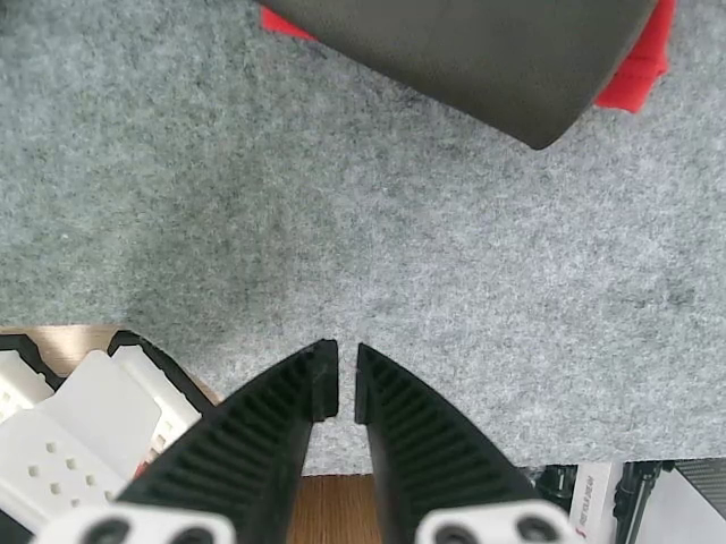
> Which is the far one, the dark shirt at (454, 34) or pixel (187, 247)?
pixel (187, 247)
